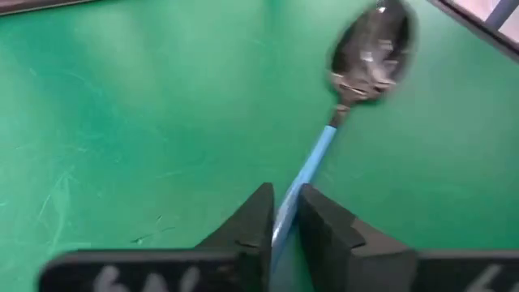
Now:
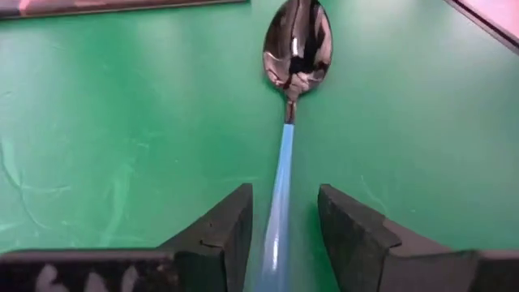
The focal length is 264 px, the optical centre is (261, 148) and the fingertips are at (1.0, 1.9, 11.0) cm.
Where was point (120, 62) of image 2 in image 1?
[50, 63]
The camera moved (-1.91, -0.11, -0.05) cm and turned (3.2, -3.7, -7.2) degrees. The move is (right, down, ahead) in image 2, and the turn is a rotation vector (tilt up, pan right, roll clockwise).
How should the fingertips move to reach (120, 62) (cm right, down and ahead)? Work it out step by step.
Same point in image 1: (50, 63)
Lens distortion: small
Corrected for the turn = (50, 63) rotated by (-3.2, 3.7, 7.2) degrees = (90, 59)
Parallax in x = 90 - 120 = -30 px
Pixels from centre = 90 - 261 = -171 px
Depth = (focal length * move right - pixels from centre * move ahead) / parallax = (264 * (-1.91) - (-171) * (-0.05)) / (-30) = (-504.24 - 8.55) / (-30) = -512.79 / (-30) = 17.1 cm
Right of the camera: about -9.3 cm
Down from the camera: about -5.6 cm
From the fingertips = (right, down, depth) - fingertips = (-9.3, -5.6, 17.1) - (1.0, 1.9, 11.0) = (-10.3, -7.5, 6.1) cm
Would closing now pinch that exact spot? no
